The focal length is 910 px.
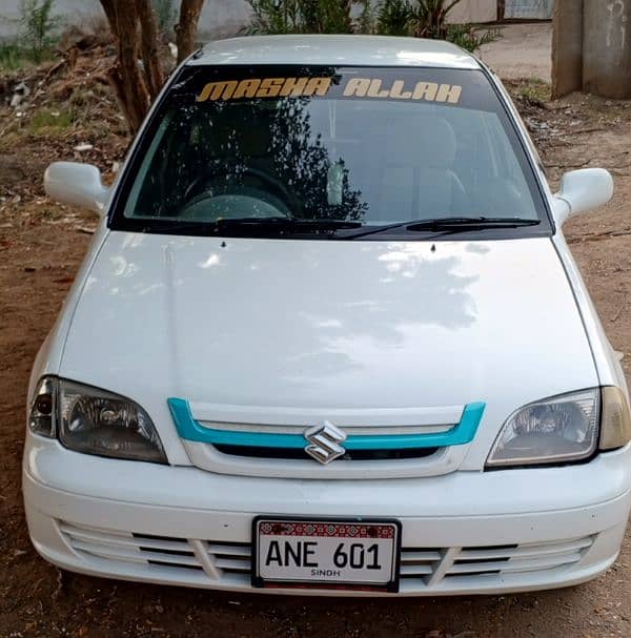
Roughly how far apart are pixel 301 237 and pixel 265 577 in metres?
1.18

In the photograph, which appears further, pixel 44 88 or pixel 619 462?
pixel 44 88

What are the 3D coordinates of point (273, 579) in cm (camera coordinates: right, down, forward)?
(-10, 65, 225)

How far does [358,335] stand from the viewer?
8.11 ft

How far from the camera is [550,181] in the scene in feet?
23.9

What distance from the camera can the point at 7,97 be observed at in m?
10.2

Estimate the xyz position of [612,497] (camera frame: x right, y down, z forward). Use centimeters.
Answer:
(75, 45, 230)

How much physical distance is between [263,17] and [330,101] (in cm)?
831

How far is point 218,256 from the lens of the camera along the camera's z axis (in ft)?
9.52

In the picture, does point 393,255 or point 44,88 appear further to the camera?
point 44,88

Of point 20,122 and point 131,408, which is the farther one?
point 20,122

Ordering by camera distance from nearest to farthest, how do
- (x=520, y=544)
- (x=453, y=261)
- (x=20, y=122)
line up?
1. (x=520, y=544)
2. (x=453, y=261)
3. (x=20, y=122)

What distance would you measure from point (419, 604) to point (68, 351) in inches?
49.5

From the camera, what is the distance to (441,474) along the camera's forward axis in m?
2.24

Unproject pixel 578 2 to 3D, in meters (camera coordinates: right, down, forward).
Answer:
(2.76, -3.32, 9.51)

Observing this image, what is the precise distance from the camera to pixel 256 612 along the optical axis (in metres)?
2.65

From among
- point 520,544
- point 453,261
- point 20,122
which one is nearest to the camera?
point 520,544

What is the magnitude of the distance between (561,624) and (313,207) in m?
1.56

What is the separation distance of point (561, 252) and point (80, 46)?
31.6 feet

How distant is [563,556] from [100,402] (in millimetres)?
1262

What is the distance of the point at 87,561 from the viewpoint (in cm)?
238

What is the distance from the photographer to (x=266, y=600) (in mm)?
2686

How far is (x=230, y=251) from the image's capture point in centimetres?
293
